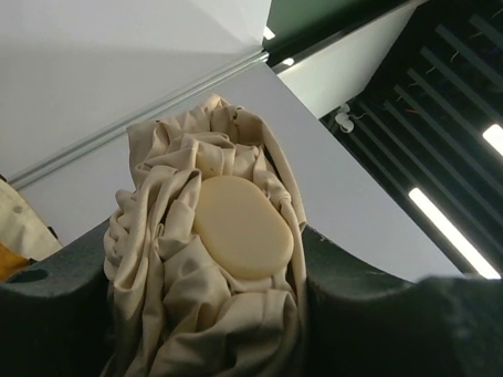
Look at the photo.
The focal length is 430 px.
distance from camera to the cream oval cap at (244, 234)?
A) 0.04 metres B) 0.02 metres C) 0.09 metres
C)
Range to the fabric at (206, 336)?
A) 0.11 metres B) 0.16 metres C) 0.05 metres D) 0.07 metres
D)
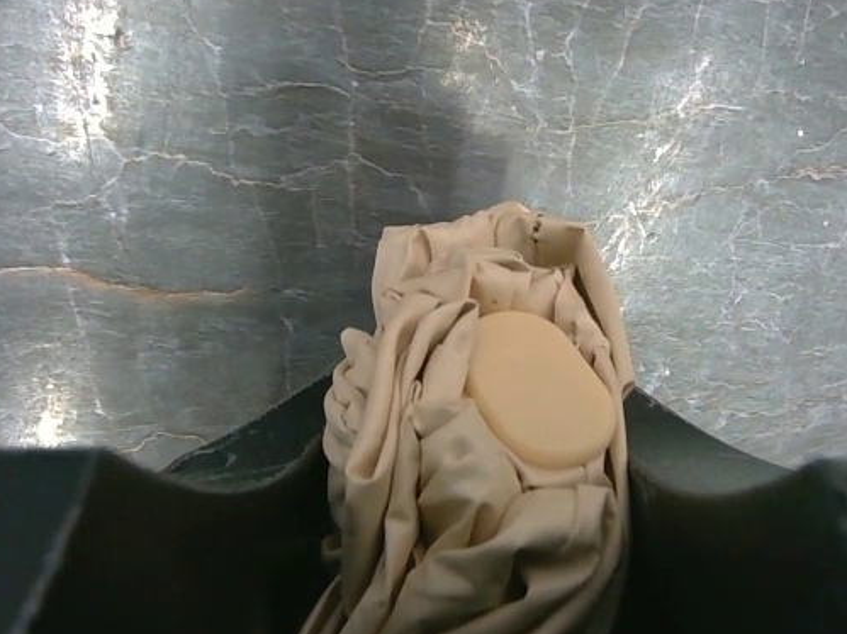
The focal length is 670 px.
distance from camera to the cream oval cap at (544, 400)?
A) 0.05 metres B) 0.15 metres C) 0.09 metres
C)
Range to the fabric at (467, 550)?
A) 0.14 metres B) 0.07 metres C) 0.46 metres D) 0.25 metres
B)
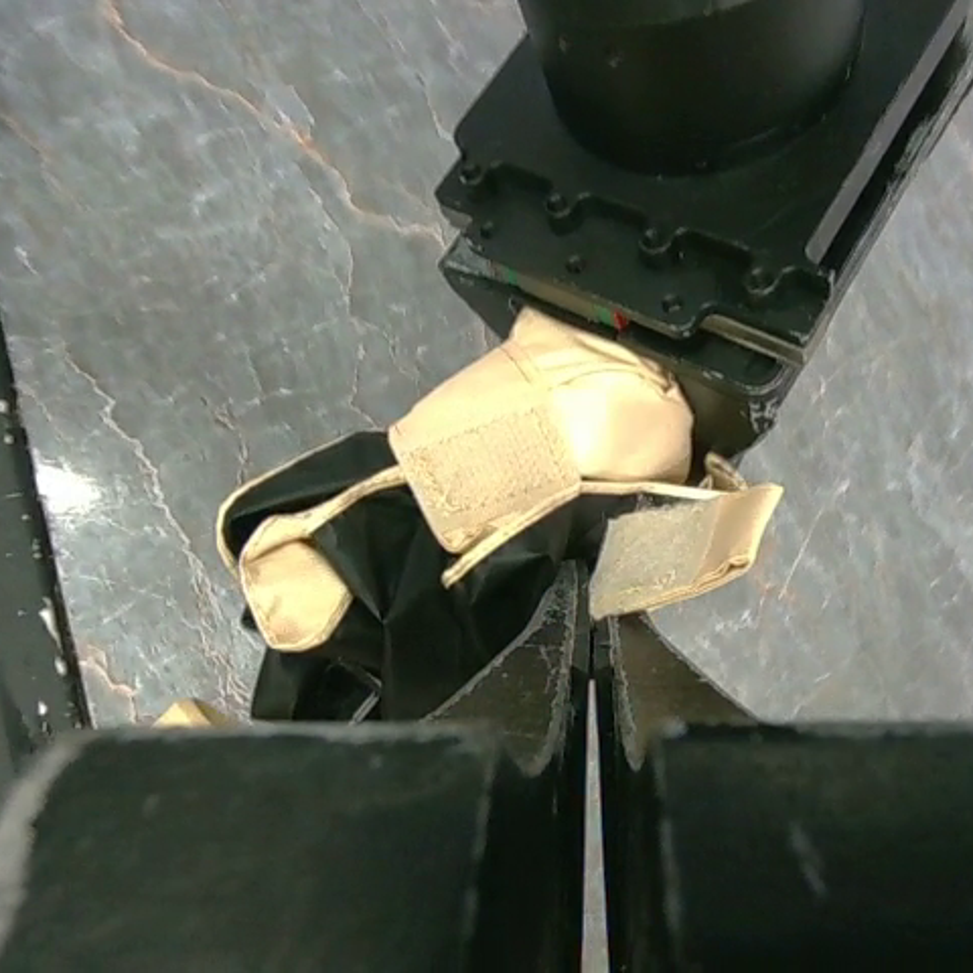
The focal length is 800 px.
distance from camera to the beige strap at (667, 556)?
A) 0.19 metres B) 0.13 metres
B)
